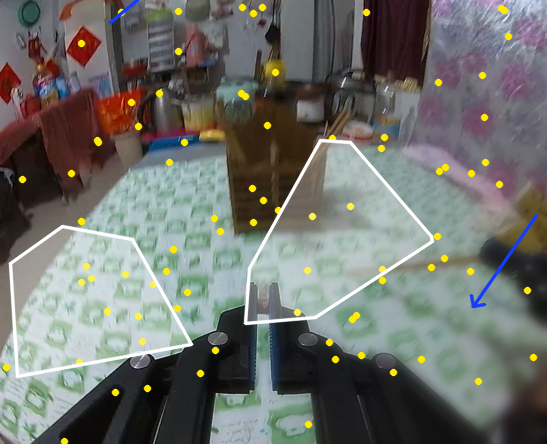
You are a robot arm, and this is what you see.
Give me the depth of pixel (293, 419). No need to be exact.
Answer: Looking through the camera, pixel (293, 419) is about 17 centimeters away.
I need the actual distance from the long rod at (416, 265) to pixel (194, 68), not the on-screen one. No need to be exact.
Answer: Taking depth into account, the long rod at (416, 265) and pixel (194, 68) are 221 centimeters apart.
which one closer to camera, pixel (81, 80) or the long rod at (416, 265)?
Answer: Of pixel (81, 80) and the long rod at (416, 265), the one in front from the camera's view is the long rod at (416, 265).
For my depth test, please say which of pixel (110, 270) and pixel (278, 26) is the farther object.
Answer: Out of pixel (110, 270) and pixel (278, 26), the one further from the camera is pixel (278, 26).
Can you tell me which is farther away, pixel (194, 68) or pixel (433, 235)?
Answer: In terms of distance to the camera, between pixel (194, 68) and pixel (433, 235) the larger belongs to pixel (194, 68).
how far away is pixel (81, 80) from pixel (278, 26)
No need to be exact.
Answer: From pixel (278, 26) to pixel (81, 80) it is 199 centimeters.
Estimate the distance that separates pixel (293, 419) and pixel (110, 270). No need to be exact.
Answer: The actual distance between pixel (293, 419) and pixel (110, 270) is close to 32 centimeters.
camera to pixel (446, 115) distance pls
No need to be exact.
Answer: The depth of pixel (446, 115) is 64 centimeters.
